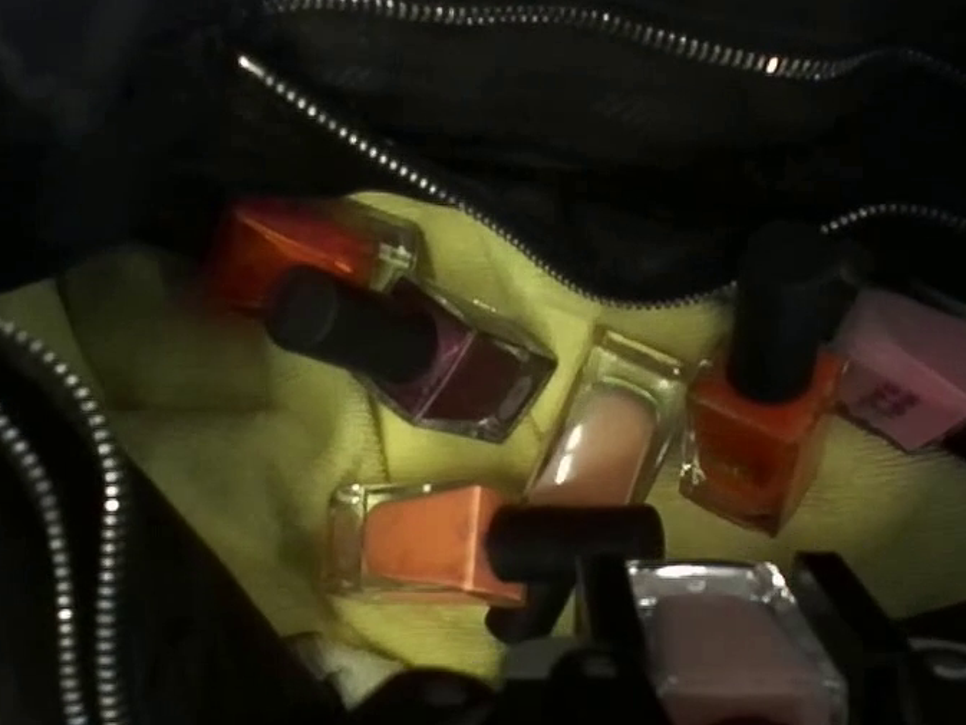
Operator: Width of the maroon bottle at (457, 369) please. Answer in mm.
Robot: 26 mm
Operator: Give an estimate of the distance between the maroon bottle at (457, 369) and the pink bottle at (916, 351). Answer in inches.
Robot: 4.0 in
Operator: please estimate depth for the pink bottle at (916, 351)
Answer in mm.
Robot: 231 mm
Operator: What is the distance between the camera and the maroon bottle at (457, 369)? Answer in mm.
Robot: 227 mm
